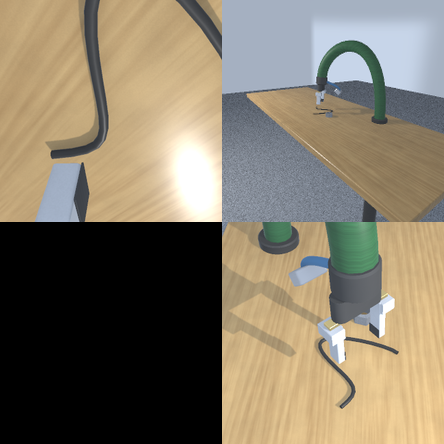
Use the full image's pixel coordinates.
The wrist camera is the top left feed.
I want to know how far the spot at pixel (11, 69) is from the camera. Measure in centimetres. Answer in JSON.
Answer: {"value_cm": 15.0}
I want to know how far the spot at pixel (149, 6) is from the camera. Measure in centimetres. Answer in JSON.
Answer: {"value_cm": 12.1}
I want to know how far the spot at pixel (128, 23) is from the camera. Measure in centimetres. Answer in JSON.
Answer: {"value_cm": 12.7}
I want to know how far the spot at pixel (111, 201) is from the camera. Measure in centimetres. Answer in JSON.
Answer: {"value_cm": 24.1}
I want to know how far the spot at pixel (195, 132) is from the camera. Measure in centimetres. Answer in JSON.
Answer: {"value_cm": 17.6}
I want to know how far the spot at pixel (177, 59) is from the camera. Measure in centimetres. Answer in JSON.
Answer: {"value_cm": 13.9}
